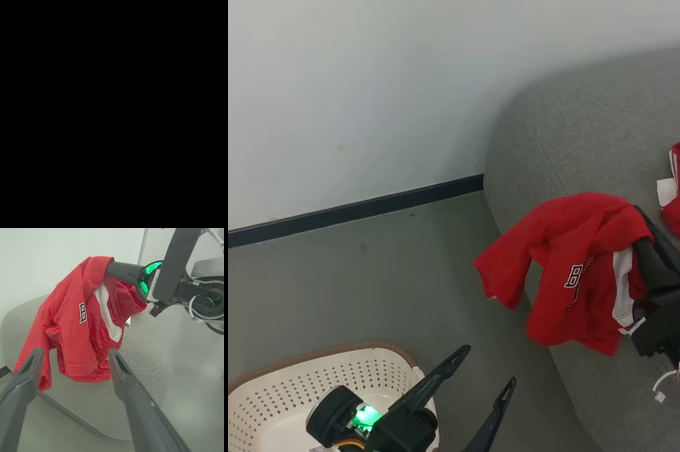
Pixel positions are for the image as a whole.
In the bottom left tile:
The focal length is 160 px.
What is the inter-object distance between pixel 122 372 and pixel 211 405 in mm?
839

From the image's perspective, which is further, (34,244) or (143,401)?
(34,244)

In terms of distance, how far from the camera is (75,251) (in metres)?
0.82

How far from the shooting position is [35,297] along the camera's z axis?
0.67 meters

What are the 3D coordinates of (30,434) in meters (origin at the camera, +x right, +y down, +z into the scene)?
(-0.271, 0.324, 0.479)

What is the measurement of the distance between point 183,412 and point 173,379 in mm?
189

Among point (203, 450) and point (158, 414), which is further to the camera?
point (203, 450)

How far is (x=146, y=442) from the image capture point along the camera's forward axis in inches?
2.95

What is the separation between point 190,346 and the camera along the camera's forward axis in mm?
1211

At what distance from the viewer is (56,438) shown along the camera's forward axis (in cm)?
49.7

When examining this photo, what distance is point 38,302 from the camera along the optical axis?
0.55m

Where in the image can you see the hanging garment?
(73,327)

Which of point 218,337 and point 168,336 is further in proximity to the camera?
point 218,337

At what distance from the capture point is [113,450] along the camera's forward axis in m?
0.53

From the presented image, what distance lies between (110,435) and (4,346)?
0.45 meters

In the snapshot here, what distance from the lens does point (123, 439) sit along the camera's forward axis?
0.46m

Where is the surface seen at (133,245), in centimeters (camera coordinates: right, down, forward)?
(19.0, -84.8, 153.9)

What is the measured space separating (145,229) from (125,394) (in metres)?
1.70
